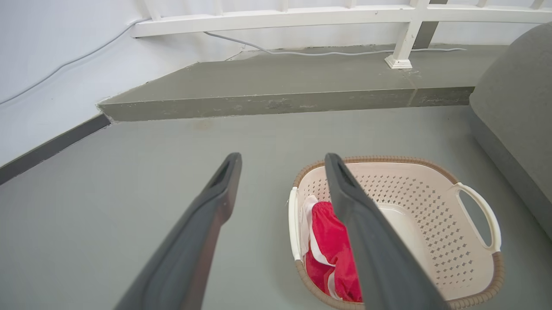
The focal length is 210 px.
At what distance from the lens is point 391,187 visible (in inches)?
16.74

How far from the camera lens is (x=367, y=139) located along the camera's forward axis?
2.003 ft

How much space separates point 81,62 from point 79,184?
1.131ft

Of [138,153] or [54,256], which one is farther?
[138,153]

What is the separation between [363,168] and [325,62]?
517 millimetres

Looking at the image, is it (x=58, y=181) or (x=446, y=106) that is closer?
(x=58, y=181)

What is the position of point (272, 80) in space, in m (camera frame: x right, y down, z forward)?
(-0.010, -0.228, 0.711)

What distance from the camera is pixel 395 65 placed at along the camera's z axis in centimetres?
71.6

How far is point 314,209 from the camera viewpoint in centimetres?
37.9

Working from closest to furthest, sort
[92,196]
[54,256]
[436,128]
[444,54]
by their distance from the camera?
[54,256], [92,196], [436,128], [444,54]

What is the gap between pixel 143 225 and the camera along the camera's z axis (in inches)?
18.69

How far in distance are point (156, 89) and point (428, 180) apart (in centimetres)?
79.9

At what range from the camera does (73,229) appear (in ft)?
1.552

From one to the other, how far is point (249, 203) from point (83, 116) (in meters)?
0.619

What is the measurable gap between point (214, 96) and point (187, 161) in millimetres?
218

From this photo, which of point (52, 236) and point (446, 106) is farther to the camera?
point (446, 106)

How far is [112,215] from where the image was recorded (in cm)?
49.4

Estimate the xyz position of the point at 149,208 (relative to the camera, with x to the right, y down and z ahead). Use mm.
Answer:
(-303, 146, 503)

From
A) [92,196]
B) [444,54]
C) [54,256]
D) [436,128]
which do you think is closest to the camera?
[54,256]

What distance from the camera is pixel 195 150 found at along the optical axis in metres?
0.617

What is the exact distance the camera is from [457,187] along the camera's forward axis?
33.9 cm

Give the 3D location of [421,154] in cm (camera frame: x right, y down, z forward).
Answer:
(39.3, 1.8, 56.3)

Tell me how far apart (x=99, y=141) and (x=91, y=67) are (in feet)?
0.748
